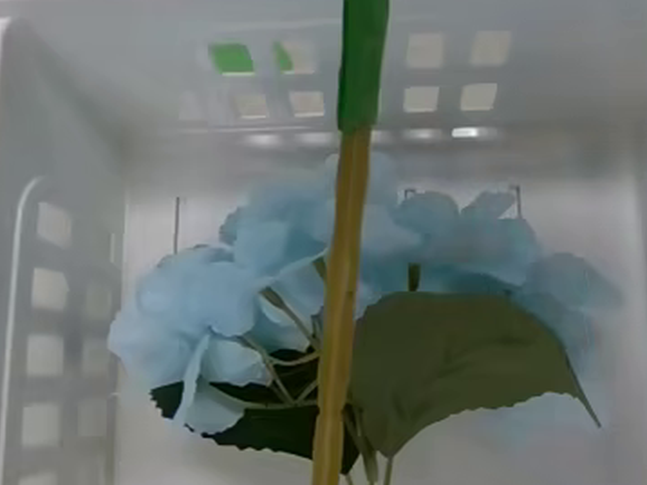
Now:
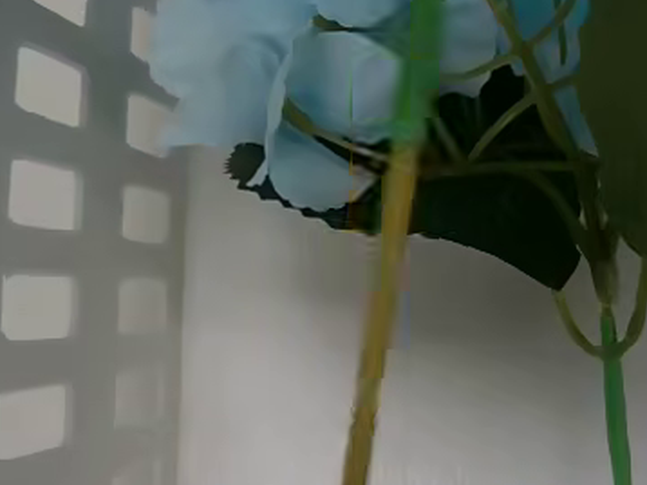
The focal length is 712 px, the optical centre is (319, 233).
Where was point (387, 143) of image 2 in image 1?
[251, 394]
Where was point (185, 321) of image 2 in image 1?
out of view
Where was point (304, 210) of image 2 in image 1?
[202, 434]
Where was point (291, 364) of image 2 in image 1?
out of view
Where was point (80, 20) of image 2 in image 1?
[62, 307]
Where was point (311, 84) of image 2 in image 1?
[208, 364]
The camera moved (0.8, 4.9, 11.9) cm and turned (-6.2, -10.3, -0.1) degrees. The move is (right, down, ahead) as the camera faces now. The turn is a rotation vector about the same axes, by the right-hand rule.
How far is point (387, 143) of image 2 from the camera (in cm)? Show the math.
Same point in image 1: (251, 394)
Lens distortion: small
Without the rotation = (251, 394) rotated by (6.2, 10.3, 0.1) degrees = (379, 314)
Parallax in y = 314 - 143 = 171 px
Pixels from centre = 314 - 233 = 81 px
Depth = (focal length * move down - pixels from centre * move ahead) / parallax = (712 * 4.9 - 81 * 11.9) / 171 = (3488.8 - 963.9) / 171 = 2524.9 / 171 = 14.8 cm
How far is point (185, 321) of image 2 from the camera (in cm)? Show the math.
Same point in image 1: out of view, so can't triangulate
Depth by eye ~ 21.4 cm
